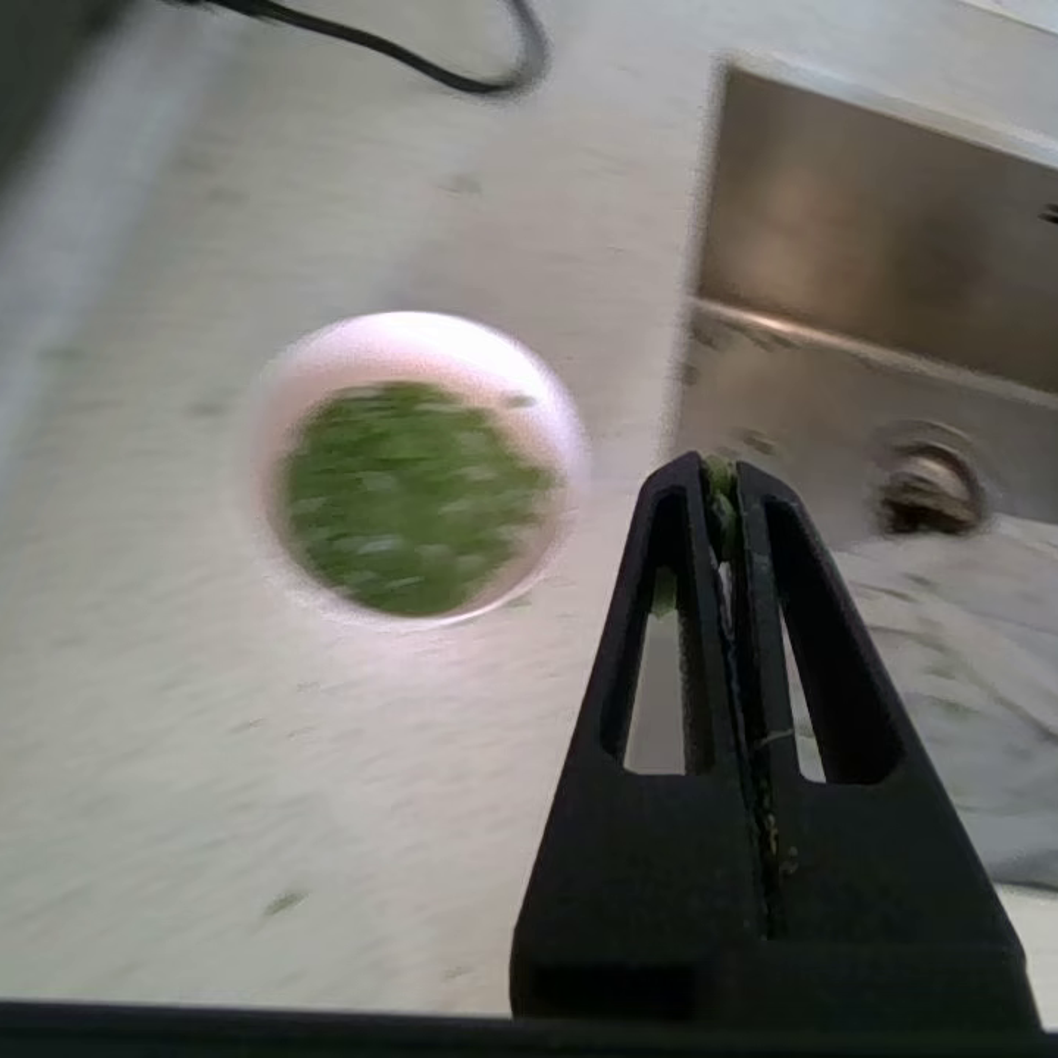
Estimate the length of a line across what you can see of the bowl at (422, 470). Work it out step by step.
Real size ≈ 13.2 cm
Edge pixels: (250, 470), (587, 470)
Size in the image = 587 - 250 = 337 px
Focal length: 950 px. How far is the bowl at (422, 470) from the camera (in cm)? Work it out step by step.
Distance = focal length × real size / size in the image = 950 × 13.2 / 337 = 37.2 cm
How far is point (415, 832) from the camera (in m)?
0.362
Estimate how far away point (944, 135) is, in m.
0.567
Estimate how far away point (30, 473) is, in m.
0.376
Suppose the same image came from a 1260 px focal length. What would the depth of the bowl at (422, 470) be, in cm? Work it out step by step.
Distance = focal length × real size / size in the image = 1260 × 13.2 / 337 = 49.4 cm
